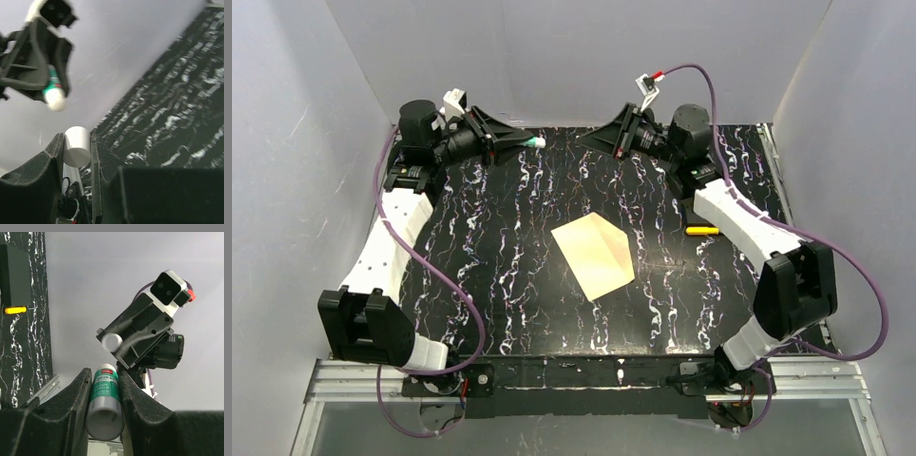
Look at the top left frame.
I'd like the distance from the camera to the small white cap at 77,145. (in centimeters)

12.6

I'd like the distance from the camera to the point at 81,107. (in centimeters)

80.7

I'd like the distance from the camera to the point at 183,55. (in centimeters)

66.4

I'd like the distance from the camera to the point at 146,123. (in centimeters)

62.4

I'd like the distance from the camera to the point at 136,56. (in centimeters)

77.4

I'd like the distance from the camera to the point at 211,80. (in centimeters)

54.1

